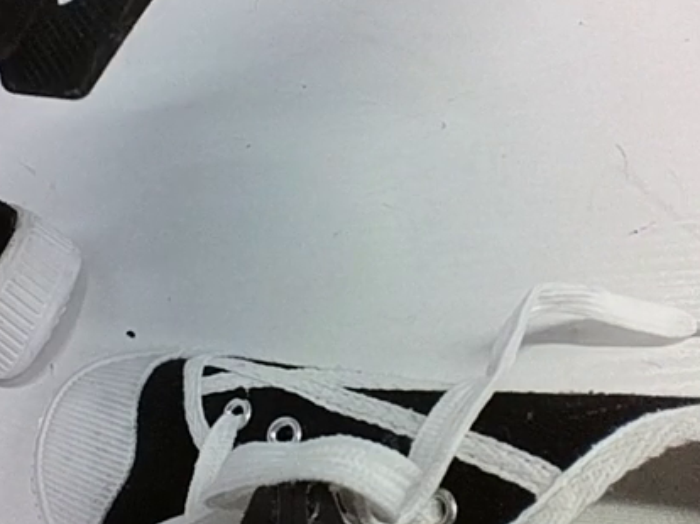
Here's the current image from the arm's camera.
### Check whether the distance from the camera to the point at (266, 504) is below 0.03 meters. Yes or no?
no

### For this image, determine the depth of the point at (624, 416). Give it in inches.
About 3.5 inches from the camera.

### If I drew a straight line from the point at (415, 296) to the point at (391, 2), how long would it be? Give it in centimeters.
Roughly 17.8 centimeters.

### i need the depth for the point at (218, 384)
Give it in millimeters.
It's 143 millimeters away.

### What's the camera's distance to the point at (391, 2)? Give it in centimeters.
Maybe 28.9 centimeters.

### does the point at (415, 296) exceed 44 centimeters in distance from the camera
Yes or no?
no

